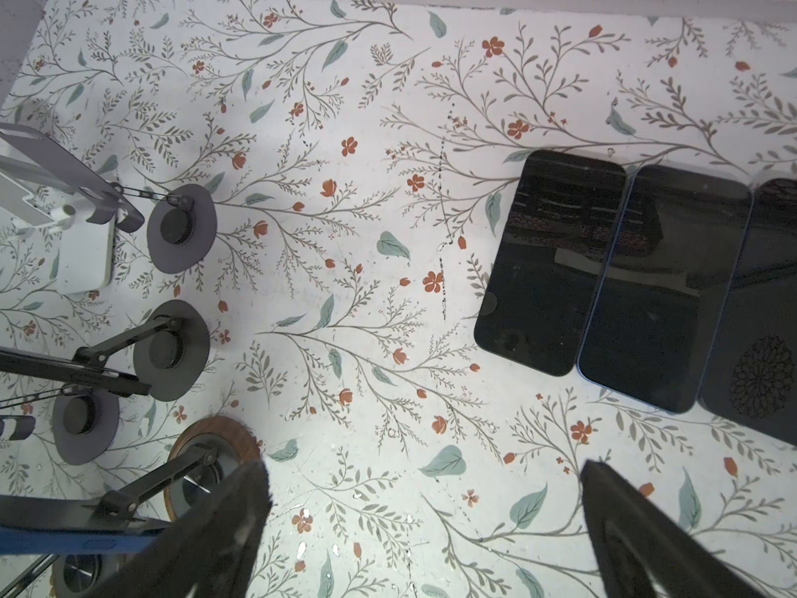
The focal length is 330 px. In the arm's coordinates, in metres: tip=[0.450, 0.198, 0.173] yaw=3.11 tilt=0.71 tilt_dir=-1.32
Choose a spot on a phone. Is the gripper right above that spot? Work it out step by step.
Phone: at (567, 202)
Spot straight below the gripper: (477, 415)
Error right in the picture ≈ 0.071 m
Error up in the picture ≈ 0.142 m
Picture right, in the arm's axes = (cos(yaw), sin(yaw)) = (cos(3.11), sin(3.11)) = (-1.000, 0.032)
Picture up, in the arm's axes = (-sin(yaw), cos(yaw)) = (-0.032, -1.000)
Move = error right · picture right + error up · picture up = 0.071 · (-1.000, 0.032) + 0.142 · (-0.032, -1.000) = (-0.076, -0.140) m
New position = tip + move = (0.450, 0.198) + (-0.076, -0.140) = (0.374, 0.058) m
Distance to move = √((-0.076)² + (-0.140)²) = 0.159 m
Lined up (within 0.02 m)? 0.159 ≥ 0.02, so no
